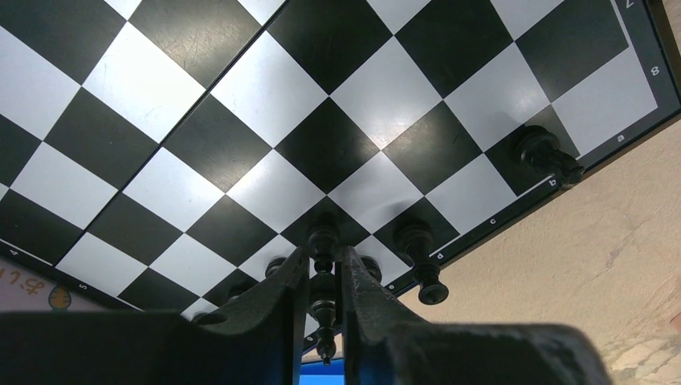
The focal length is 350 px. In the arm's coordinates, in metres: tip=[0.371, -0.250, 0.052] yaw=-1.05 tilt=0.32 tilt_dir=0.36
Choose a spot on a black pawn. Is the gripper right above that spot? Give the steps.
Black pawn: pixel (540, 154)
Going straight down, the gripper lands at: (327, 235)
Error right in the image ≈ 0.086 m
Error up in the image ≈ 0.043 m
Image right, in the arm's axes = (cos(yaw), sin(yaw)) = (cos(-1.05), sin(-1.05)) = (0.498, -0.867)
Image up, in the arm's axes = (-sin(yaw), cos(yaw)) = (0.867, 0.498)
Move = error right * image right + error up * image up = 0.086 * (0.498, -0.867) + 0.043 * (0.867, 0.498) = (0.080, -0.053) m
New position = tip + move = (0.371, -0.250) + (0.080, -0.053) = (0.451, -0.303) m
Distance to move = sqrt(0.080^2 + (-0.053)^2) = 0.096 m
Lined up (within 0.02 m)? 0.096 >= 0.02, so no
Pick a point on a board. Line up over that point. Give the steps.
Board: pixel (211, 120)
Going straight down, the gripper lands at: (327, 235)
Error right in the image ≈ -0.044 m
Error up in the image ≈ 0.054 m
Image right, in the arm's axes = (cos(yaw), sin(yaw)) = (cos(-1.05), sin(-1.05)) = (0.498, -0.867)
Image up, in the arm's axes = (-sin(yaw), cos(yaw)) = (0.867, 0.498)
Move = error right * image right + error up * image up = -0.044 * (0.498, -0.867) + 0.054 * (0.867, 0.498) = (0.025, 0.065) m
New position = tip + move = (0.371, -0.250) + (0.025, 0.065) = (0.396, -0.185) m
Distance to move = sqrt(0.025^2 + 0.065^2) = 0.070 m
Lined up already (within 0.02 m)? 0.070 >= 0.02, so no
